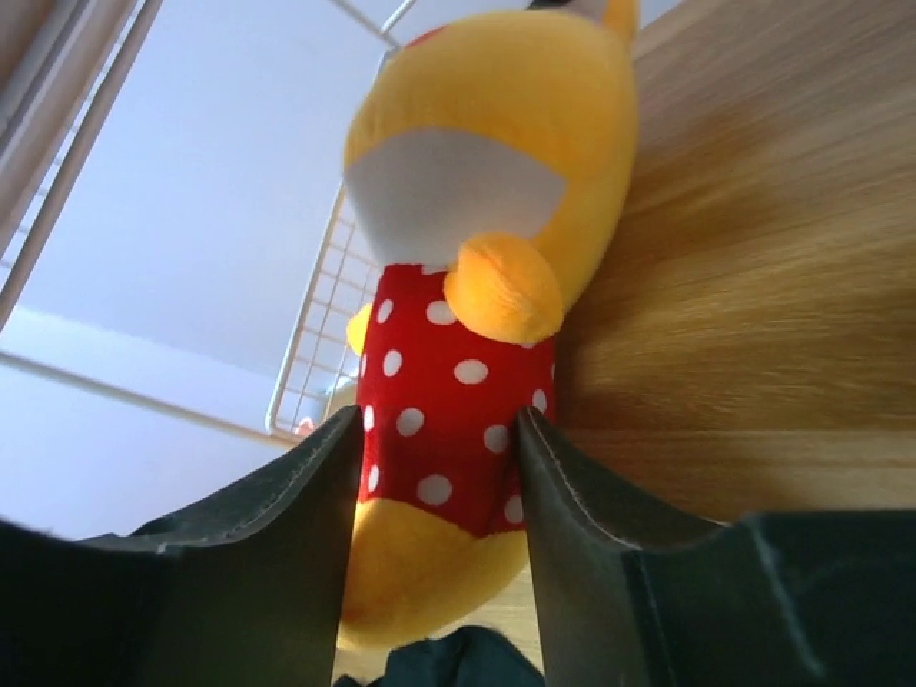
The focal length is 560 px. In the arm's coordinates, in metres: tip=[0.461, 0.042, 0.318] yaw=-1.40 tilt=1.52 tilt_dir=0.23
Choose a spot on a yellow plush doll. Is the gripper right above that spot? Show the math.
Yellow plush doll: at (491, 143)
Spot straight below the gripper: (438, 420)
Gap right in the image ≈ 0.041 m
Gap up in the image ≈ 0.061 m
Image right, in the arm's axes = (cos(yaw), sin(yaw)) = (cos(-1.40), sin(-1.40)) = (0.170, -0.985)
Image up, in the arm's axes = (-sin(yaw), cos(yaw)) = (0.985, 0.170)
Move = gap right · image right + gap up · image up = 0.041 · (0.170, -0.985) + 0.061 · (0.985, 0.170) = (0.067, -0.030) m
Target = tip + move = (0.461, 0.042) + (0.067, -0.030) = (0.528, 0.012) m
Distance to move = √(0.067² + (-0.030)²) = 0.073 m
Lined up (within 0.02 m)? 0.073 ≥ 0.02, so no
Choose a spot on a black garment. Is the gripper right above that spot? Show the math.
Black garment: at (475, 657)
Spot straight below the gripper: (438, 420)
Gap right in the image ≈ -0.331 m, ignoring height (the point only appears right of the landing spot because of the viewpoint)
Gap up in the image ≈ -0.007 m
Image right, in the arm's axes = (cos(yaw), sin(yaw)) = (cos(-1.40), sin(-1.40)) = (0.170, -0.985)
Image up, in the arm's axes = (-sin(yaw), cos(yaw)) = (0.985, 0.170)
Move = gap right · image right + gap up · image up = -0.331 · (0.170, -0.985) + (-0.007) · (0.985, 0.170) = (-0.063, 0.325) m
Target = tip + move = (0.461, 0.042) + (-0.063, 0.325) = (0.398, 0.367) m
Distance to move = √((-0.063)² + 0.325²) = 0.331 m
Lined up (within 0.02 m)? 0.331 ≥ 0.02, so no
